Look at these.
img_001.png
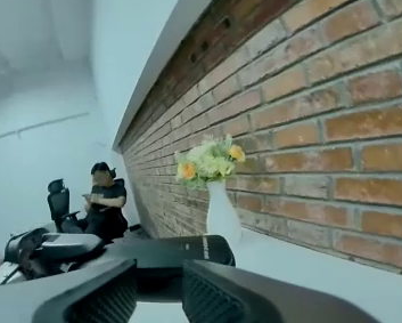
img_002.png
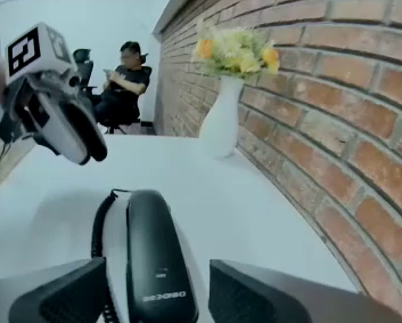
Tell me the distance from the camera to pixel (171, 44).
152.0 cm.
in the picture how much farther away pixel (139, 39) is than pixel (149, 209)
187.7 cm.
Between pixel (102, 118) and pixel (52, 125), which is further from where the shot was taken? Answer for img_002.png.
Pixel (102, 118).
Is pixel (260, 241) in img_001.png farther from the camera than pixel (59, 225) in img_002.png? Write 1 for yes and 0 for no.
1
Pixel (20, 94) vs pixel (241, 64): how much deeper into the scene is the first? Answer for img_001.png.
124.8 cm.
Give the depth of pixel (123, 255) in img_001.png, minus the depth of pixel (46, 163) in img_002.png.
-13.0 cm.
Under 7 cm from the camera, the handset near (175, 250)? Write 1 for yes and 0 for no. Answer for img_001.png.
0
